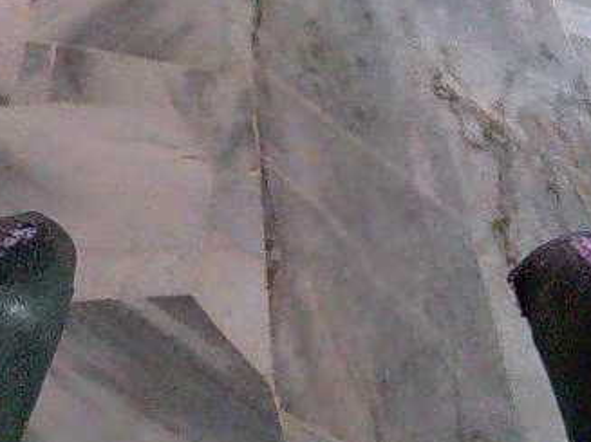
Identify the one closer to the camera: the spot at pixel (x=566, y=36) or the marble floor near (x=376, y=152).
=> the marble floor near (x=376, y=152)
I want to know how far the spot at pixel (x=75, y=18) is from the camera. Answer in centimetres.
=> 111.7 cm
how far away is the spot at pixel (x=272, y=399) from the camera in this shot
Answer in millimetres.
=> 850 mm
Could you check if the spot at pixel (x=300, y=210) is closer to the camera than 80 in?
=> yes
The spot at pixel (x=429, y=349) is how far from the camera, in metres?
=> 0.940 m
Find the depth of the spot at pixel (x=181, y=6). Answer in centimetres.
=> 119.6 cm
